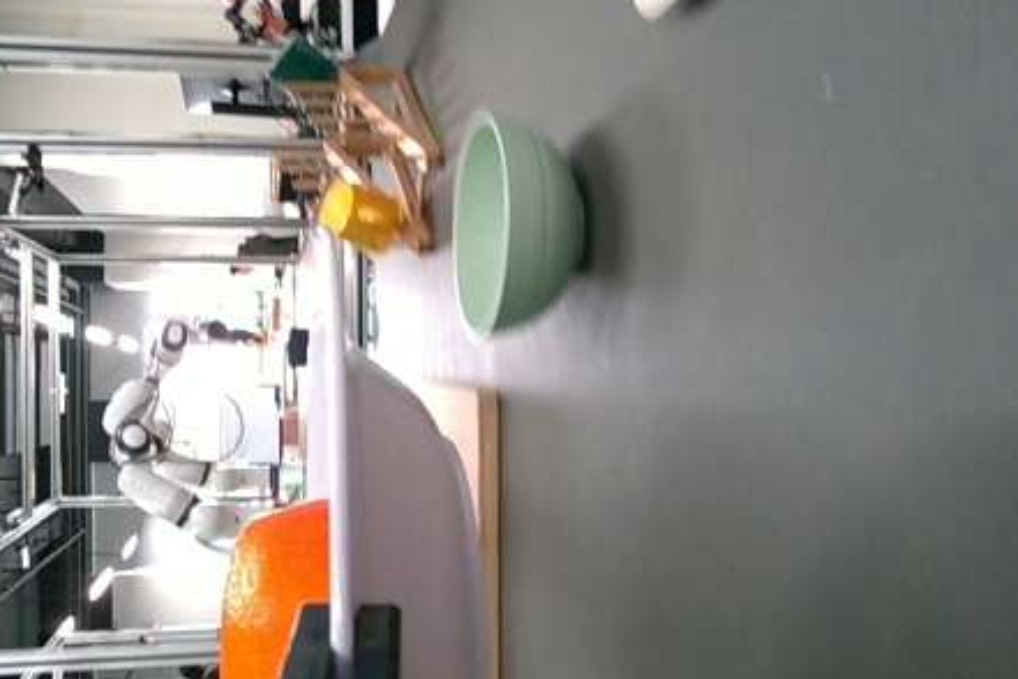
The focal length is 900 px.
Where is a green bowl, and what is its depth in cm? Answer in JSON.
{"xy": [518, 206], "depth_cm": 47.5}
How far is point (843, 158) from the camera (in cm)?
28.7
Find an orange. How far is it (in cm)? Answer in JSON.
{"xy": [278, 560], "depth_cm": 21.7}
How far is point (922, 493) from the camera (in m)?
0.252
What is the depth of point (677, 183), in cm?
40.3
